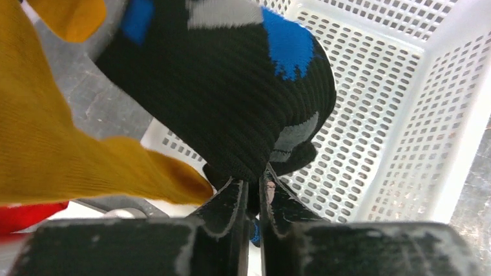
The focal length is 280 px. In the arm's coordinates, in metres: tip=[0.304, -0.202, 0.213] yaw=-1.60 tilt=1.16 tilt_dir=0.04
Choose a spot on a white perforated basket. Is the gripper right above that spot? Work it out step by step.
White perforated basket: at (416, 33)
Going straight down, the gripper lands at: (254, 166)
Error right in the picture ≈ 0.178 m
Error up in the picture ≈ 0.190 m
Picture right, in the arm's axes = (cos(yaw), sin(yaw)) = (cos(-1.60), sin(-1.60)) = (-0.029, -1.000)
Picture up, in the arm's axes = (-sin(yaw), cos(yaw)) = (1.000, -0.029)
Move = error right × picture right + error up × picture up = 0.178 × (-0.029, -1.000) + 0.190 × (1.000, -0.029) = (0.185, -0.184) m
New position = tip + move = (0.304, -0.202) + (0.185, -0.184) = (0.489, -0.386) m
Distance to move = √(0.185² + (-0.184)²) = 0.261 m
Lined up (within 0.02 m)? 0.261 ≥ 0.02, so no
